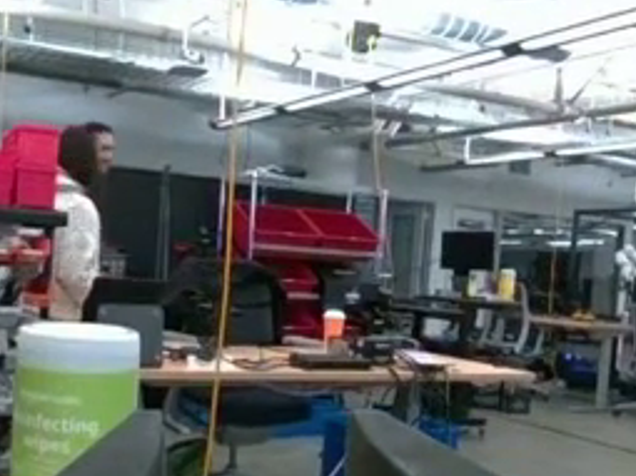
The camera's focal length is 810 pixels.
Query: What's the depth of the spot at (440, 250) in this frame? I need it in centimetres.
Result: Somewhere near 586.8cm.
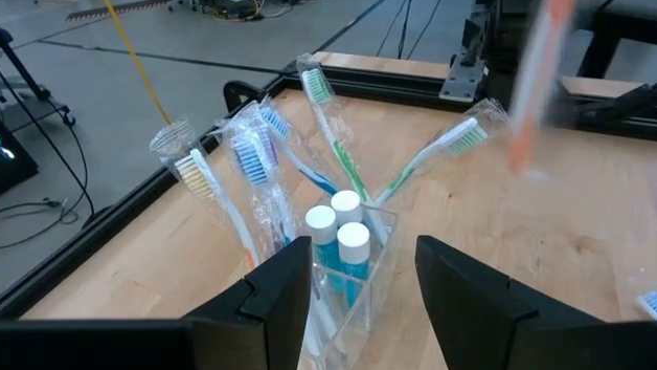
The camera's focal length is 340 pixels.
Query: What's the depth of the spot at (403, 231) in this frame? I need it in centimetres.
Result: Somewhere near 35.3cm.
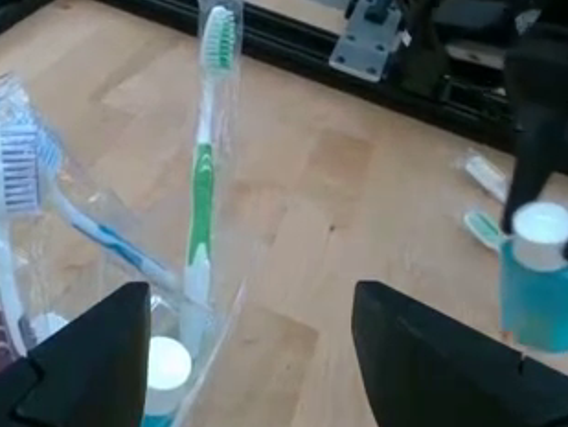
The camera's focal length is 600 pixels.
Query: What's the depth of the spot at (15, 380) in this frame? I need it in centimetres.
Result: Somewhere near 6.6cm.
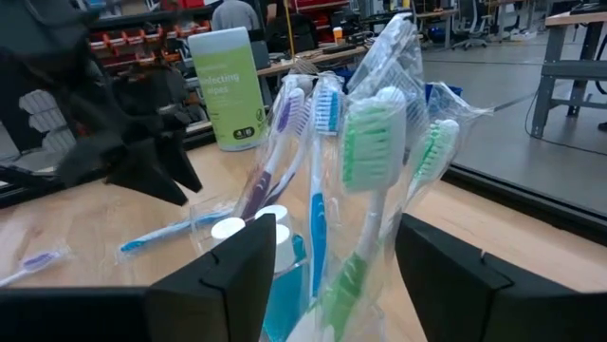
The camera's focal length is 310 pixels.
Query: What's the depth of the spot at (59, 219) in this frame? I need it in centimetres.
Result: Somewhere near 45.3cm.
